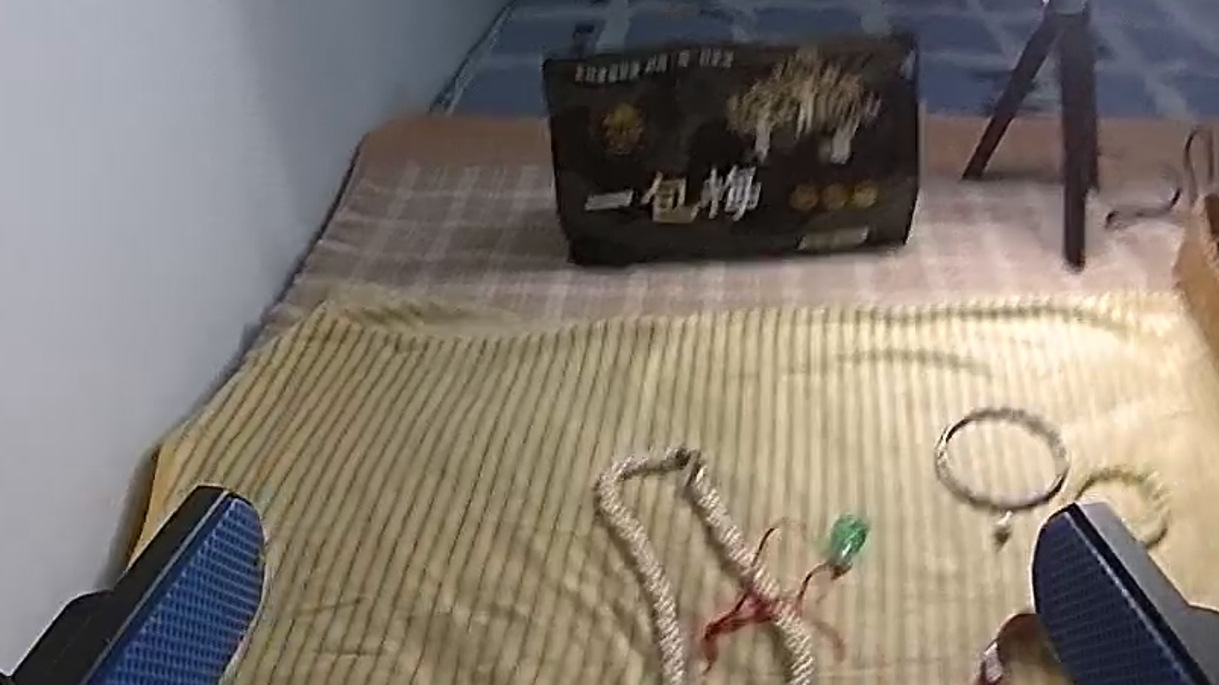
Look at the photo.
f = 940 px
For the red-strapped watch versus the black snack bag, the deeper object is the black snack bag.
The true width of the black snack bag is 14.0 centimeters.
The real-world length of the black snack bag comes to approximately 23.5 centimeters.
